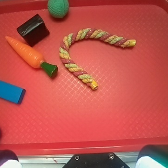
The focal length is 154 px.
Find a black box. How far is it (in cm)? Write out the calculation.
Location: (33, 30)
Opposite edges: (23, 38), (44, 23)
Size in the image = √((44 − 23)² + (38 − 23)²) = 26 px
True size ≈ 4.6 cm
Distance from the camera = focal length × true size ÷ size in the image = 154 × 4.6 ÷ 26 = 27.2 cm
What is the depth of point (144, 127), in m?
0.277
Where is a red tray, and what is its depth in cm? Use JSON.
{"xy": [165, 83], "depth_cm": 28.4}
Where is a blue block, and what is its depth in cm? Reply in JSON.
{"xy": [7, 91], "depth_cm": 27.9}
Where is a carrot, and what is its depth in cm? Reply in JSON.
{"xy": [28, 56], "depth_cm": 27.9}
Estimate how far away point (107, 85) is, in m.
0.286
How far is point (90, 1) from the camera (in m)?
0.297
